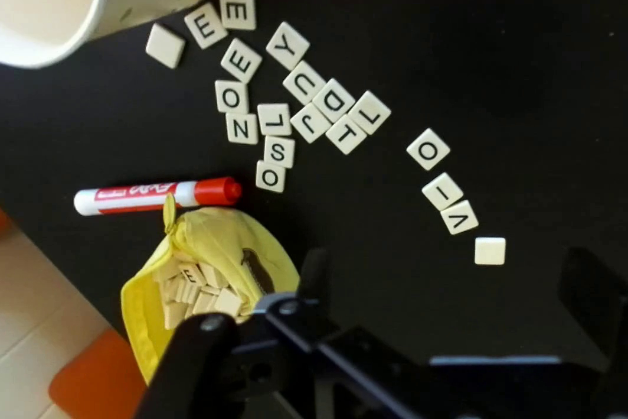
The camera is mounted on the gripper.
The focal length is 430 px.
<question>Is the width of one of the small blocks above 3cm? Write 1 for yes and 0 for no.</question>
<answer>0</answer>
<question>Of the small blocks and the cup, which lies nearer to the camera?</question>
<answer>the cup</answer>
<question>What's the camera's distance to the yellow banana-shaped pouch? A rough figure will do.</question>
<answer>28cm</answer>
